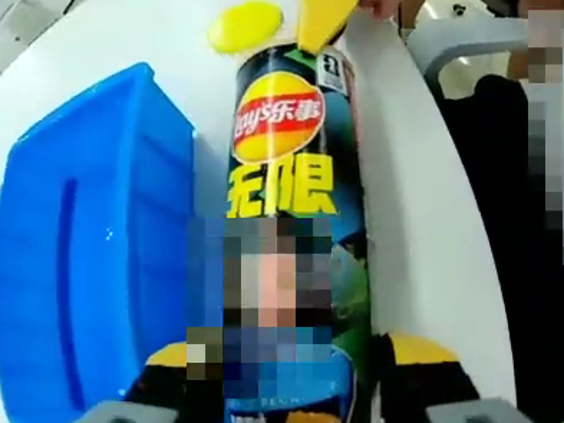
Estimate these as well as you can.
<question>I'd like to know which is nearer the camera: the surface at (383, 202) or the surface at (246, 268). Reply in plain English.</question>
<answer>The surface at (246, 268), I think.</answer>
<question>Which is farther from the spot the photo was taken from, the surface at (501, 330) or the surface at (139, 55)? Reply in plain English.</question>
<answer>The surface at (139, 55) is further.</answer>
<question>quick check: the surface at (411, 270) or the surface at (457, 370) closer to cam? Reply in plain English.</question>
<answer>The surface at (457, 370) is the nearer one.</answer>
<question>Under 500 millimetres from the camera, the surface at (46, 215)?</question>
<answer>Yep.</answer>
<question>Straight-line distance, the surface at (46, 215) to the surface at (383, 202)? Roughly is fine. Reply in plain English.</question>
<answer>Around 271 millimetres.</answer>
